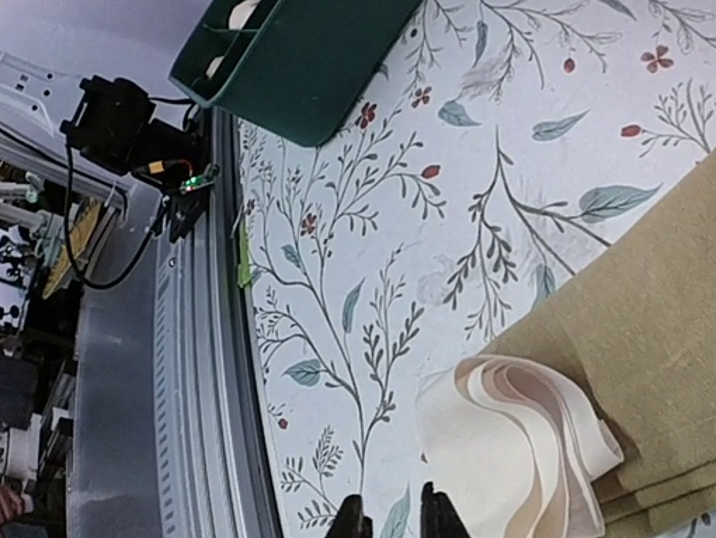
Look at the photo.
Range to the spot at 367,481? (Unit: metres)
Approximately 0.199 m

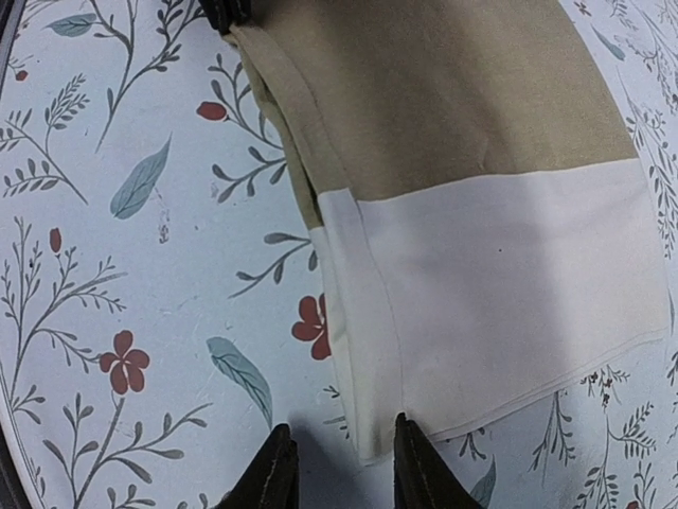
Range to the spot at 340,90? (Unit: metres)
Approximately 0.111 m

